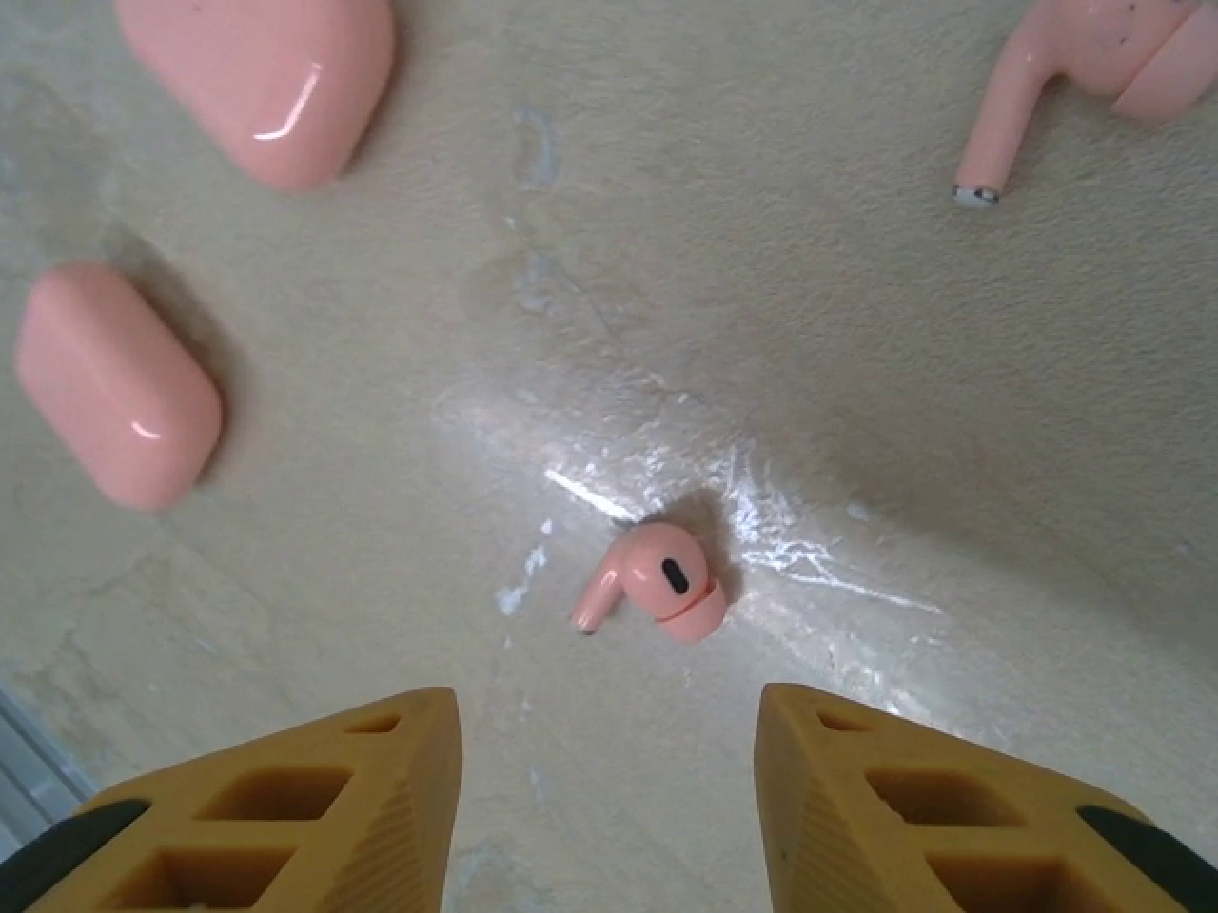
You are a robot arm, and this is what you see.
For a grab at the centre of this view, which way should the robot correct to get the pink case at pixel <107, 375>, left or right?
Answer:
left
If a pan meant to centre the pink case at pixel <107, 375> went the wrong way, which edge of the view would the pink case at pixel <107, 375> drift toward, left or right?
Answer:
left
